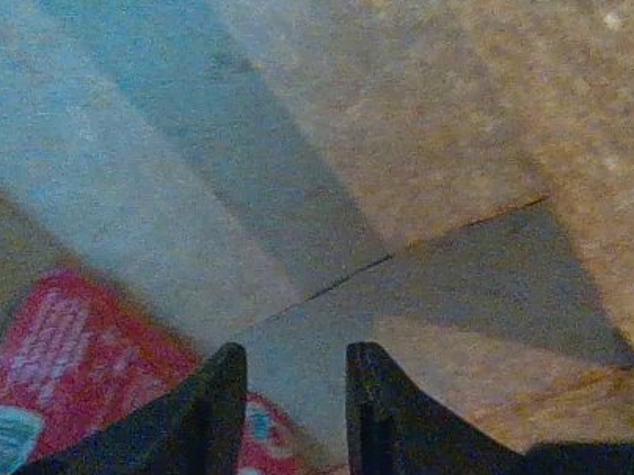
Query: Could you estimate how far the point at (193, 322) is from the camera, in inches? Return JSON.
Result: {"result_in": 8.0}
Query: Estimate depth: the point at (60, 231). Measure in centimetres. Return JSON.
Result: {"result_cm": 17.6}
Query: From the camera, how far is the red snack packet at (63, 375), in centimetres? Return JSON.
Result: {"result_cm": 16.0}
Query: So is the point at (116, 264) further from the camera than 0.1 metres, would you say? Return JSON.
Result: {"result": true}
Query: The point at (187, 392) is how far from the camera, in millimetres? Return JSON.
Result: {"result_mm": 99}
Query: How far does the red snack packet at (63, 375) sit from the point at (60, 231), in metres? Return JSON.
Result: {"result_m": 0.042}
